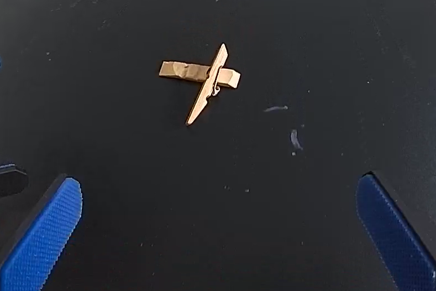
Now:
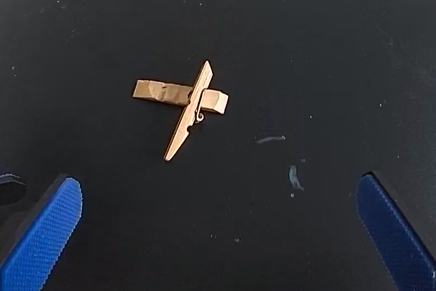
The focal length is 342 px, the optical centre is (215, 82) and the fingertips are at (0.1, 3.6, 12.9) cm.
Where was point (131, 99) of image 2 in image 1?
[157, 77]
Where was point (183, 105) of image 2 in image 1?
[202, 81]
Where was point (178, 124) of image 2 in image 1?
[198, 96]
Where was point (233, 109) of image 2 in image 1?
[244, 84]
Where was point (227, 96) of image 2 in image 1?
[239, 74]
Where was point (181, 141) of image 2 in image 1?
[200, 109]
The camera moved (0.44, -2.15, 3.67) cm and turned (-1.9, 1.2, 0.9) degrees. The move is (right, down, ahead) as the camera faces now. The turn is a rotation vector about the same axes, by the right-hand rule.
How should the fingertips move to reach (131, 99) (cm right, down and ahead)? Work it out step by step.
Same point in image 1: (157, 77)
Lens distortion: small
Without the rotation = (157, 77) rotated by (1.9, -1.2, -0.9) degrees = (149, 67)
Disparity in y = 67 − 99 = -32 px
Pixels from centre = 67 − 82 = -15 px
Depth = (focal length × move down − pixels from centre × move ahead) / disparity = (342 × (-2.15) − (-15) × 3.67) / (-32) = (-735.3 − (-55.05)) / (-32) = -680.25 / (-32) = 21.3 cm
Right of the camera ≈ -5.4 cm
Down from the camera ≈ 1.1 cm
From the fingertips = (right, down, depth) − fingertips = (-5.4, 1.1, 21.3) − (0.1, 3.6, 12.9) = (-5.5, -2.5, 8.4) cm
Is that point where the fingertips would close? no
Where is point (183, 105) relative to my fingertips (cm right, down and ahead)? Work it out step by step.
Same point in image 1: (202, 81)
Lens distortion: small
Without the rotation = (202, 81) rotated by (1.9, -1.2, -0.9) degrees = (195, 70)
Disparity in y = 70 − 105 = -35 px
Pixels from centre = 70 − 82 = -12 px
Depth = (focal length × move down − pixels from centre × move ahead) / disparity = (342 × (-2.15) − (-12) × 3.67) / (-35) = (-735.3 − (-44.04)) / (-35) = -691.26 / (-35) = 19.8 cm
Right of the camera = (x − centre x) × depth / focal length = (183 − 215) × 19.8 / 342 = -1.9 cm
Down from the camera = (y − centre y) × depth / focal length = (105 − 82) × 19.8 / 342 = 1.3 cm
From the fingertips = (right, down, depth) − fingertips = (-1.9, 1.3, 19.8) − (0.1, 3.6, 12.9) = (-2.0, -2.3, 6.9) cm
Is that point where the fingertips would close? no
